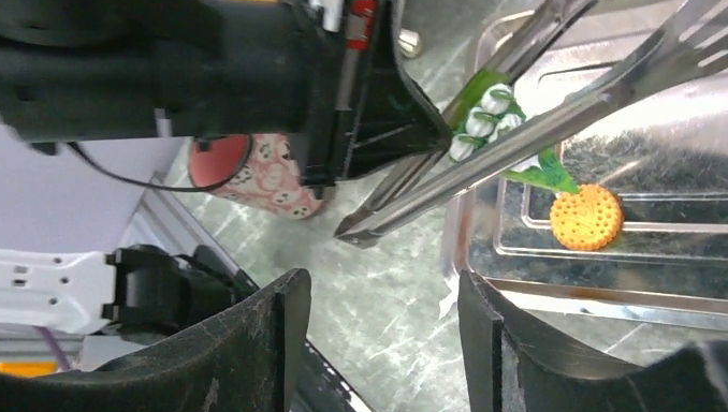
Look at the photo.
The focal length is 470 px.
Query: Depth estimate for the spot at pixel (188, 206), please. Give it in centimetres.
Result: approximately 67 centimetres
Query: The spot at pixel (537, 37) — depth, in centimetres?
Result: approximately 25 centimetres
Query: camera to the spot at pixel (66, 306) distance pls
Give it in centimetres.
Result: approximately 39 centimetres
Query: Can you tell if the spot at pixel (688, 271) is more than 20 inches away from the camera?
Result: no
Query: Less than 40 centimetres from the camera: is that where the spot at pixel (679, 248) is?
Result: yes
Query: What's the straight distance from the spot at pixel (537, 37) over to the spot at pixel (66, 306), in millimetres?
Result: approximately 403 millimetres
